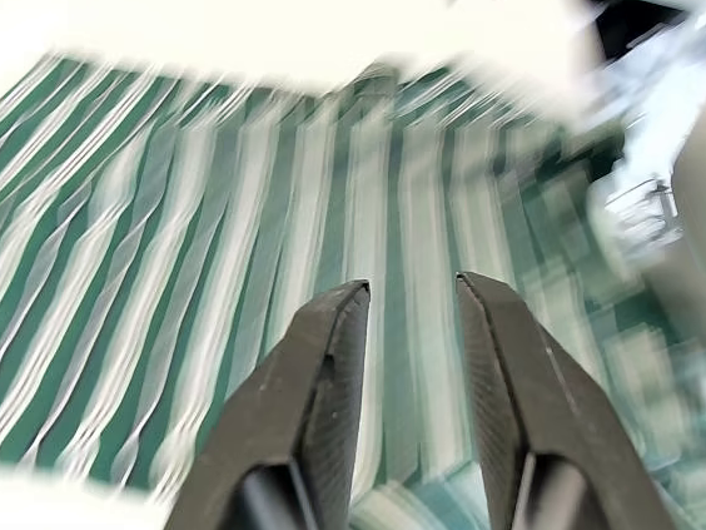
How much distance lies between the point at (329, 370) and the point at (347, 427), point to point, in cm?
Approx. 1.4 cm.

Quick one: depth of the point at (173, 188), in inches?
Approx. 10.0 in.

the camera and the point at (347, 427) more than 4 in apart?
No.

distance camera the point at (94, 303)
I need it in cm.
Approx. 20.8 cm.

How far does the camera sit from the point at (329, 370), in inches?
Approx. 2.5 in.

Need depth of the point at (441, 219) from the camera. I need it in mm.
Approx. 249 mm.

